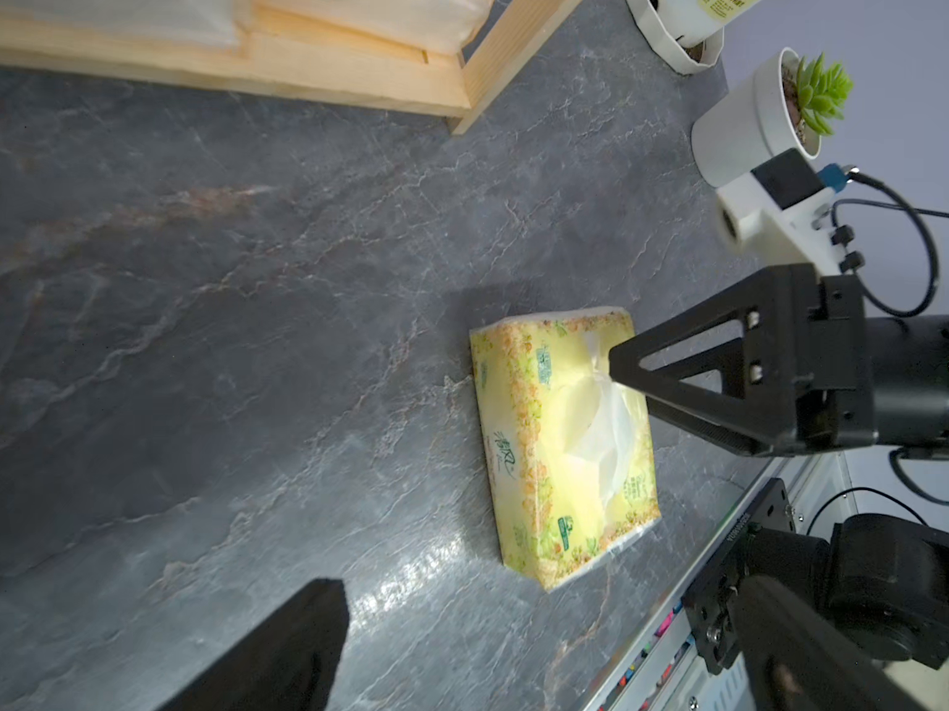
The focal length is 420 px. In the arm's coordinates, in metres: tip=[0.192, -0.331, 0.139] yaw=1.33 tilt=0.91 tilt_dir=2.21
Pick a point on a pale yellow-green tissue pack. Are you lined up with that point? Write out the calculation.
Pale yellow-green tissue pack: pixel (567, 433)
Where the gripper would land, going straight down: (361, 525)
Gap right in the picture ≈ 0.083 m
Gap up in the picture ≈ 0.039 m
Picture right, in the arm's axes = (cos(yaw), sin(yaw)) = (cos(1.33), sin(1.33)) = (0.238, 0.971)
Picture up, in the arm's axes = (-sin(yaw), cos(yaw)) = (-0.971, 0.238)
Move = gap right × picture right + gap up × picture up = 0.083 × (0.238, 0.971) + 0.039 × (-0.971, 0.238) = (-0.018, 0.090) m
Target = tip + move = (0.192, -0.331) + (-0.018, 0.090) = (0.174, -0.241) m
Length of the move = √((-0.018)² + 0.090²) = 0.092 m
Lined up (within 0.02 m)? 0.092 ≥ 0.02, so no
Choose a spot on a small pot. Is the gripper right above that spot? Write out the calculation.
Small pot: pixel (744, 132)
Where the gripper would land, going straight down: (361, 525)
Gap right in the picture ≈ 0.286 m
Gap up in the picture ≈ 0.287 m
Picture right, in the arm's axes = (cos(yaw), sin(yaw)) = (cos(1.33), sin(1.33)) = (0.238, 0.971)
Picture up, in the arm's axes = (-sin(yaw), cos(yaw)) = (-0.971, 0.238)
Move = gap right × picture right + gap up × picture up = 0.286 × (0.238, 0.971) + 0.287 × (-0.971, 0.238) = (-0.211, 0.346) m
Target = tip + move = (0.192, -0.331) + (-0.211, 0.346) = (-0.019, 0.015) m
Length of the move = √((-0.211)² + 0.346²) = 0.405 m
Lined up (within 0.02 m)? 0.405 ≥ 0.02, so no
